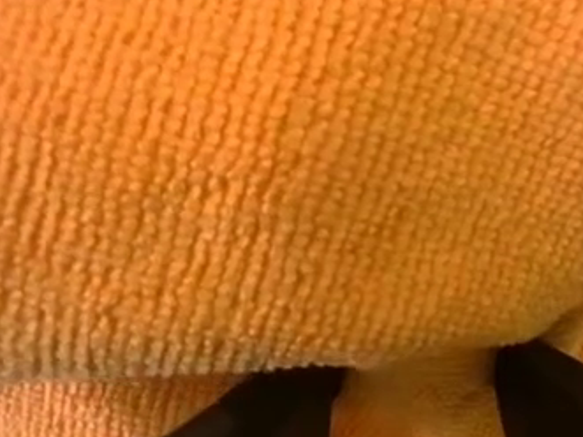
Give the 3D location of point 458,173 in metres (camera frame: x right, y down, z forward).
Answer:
(0.021, -0.006, 0.071)

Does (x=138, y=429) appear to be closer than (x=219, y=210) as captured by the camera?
No

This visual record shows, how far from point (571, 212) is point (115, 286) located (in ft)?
0.195

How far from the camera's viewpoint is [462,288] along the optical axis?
74 millimetres

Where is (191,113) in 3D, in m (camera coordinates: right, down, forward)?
(-0.011, -0.012, 0.068)

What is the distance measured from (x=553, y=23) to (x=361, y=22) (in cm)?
2.4

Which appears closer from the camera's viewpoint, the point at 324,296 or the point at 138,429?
the point at 324,296

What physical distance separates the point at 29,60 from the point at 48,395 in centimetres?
6.0

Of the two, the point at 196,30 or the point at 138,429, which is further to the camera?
the point at 138,429

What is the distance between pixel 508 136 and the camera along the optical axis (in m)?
0.071

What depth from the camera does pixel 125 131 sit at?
0.223 ft

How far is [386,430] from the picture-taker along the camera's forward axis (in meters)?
0.101

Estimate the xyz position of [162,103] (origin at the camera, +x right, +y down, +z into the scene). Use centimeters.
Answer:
(-1.4, -1.3, 6.8)

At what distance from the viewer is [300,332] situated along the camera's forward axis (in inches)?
2.90

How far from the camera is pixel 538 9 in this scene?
2.66 inches

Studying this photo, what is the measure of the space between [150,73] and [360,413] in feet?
0.217

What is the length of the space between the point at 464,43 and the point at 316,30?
0.018 meters

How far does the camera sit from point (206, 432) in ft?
0.214

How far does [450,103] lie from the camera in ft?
0.226

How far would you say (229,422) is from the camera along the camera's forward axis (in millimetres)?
68

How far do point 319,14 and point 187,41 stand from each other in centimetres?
1.5
